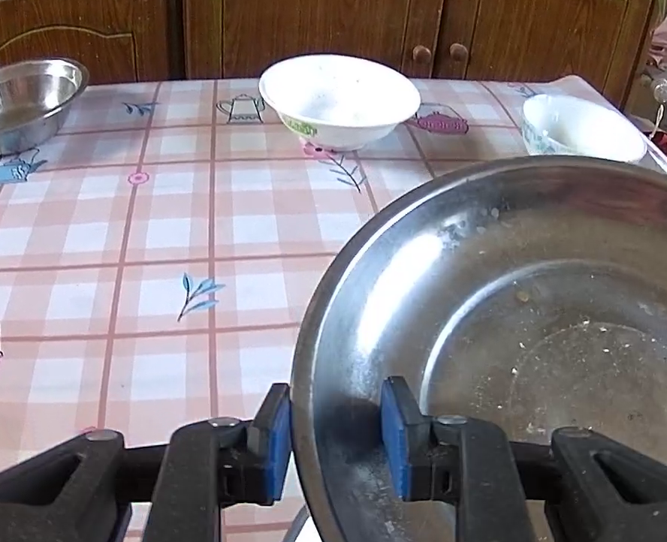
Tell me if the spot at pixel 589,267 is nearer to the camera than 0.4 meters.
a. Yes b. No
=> a
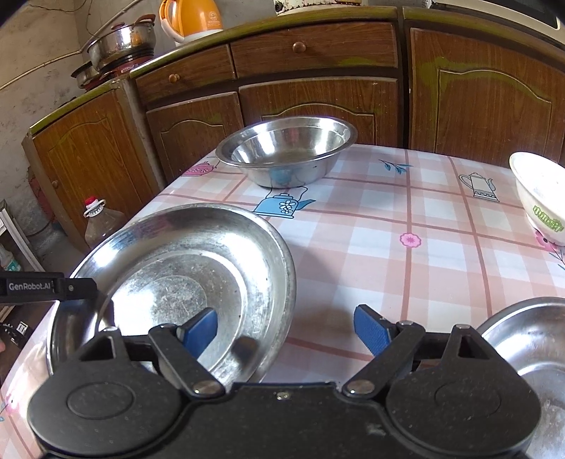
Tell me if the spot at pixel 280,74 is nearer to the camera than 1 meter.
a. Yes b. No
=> a
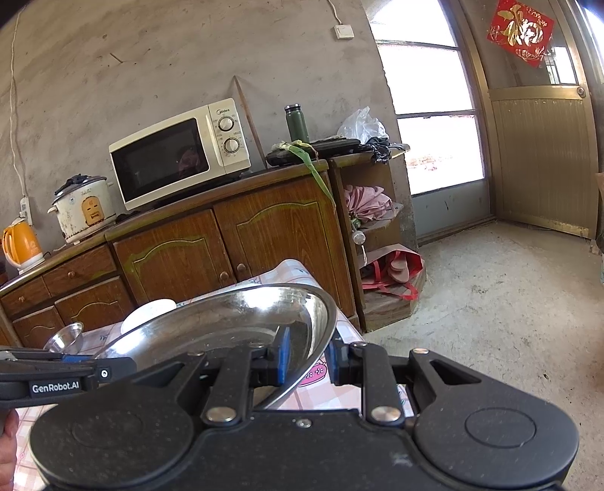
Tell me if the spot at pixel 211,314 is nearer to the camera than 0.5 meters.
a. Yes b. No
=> a
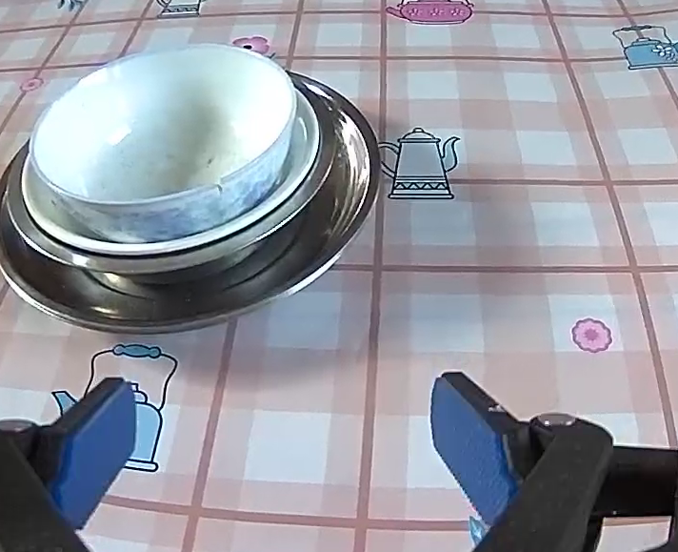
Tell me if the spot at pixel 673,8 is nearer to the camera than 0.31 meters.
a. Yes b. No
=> b
